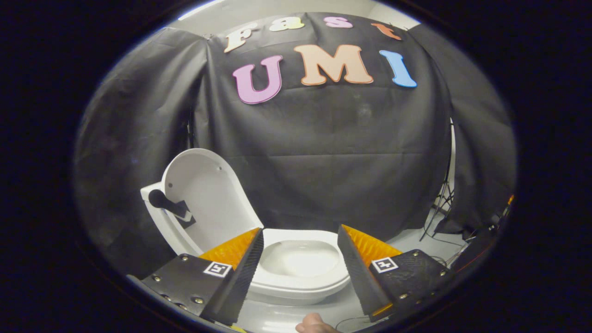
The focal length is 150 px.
- What distance separates the surface at (312, 115) from the camera?
- Approximately 66.0 centimeters
- Depth-wise, which is further back, the white toilet near (300, 282) or the black cloth wall near (333, 162)?
- The black cloth wall
- Which is the more distant of the surface at (318, 112) and the surface at (295, 286)?
- The surface at (318, 112)
- What's the straight distance from the white toilet near (300, 282) over to the surface at (295, 286)?
- Approximately 2.0 centimeters
- Compute the depth of the surface at (400, 107) in camera coordinates.
- Approximately 54.8 centimeters
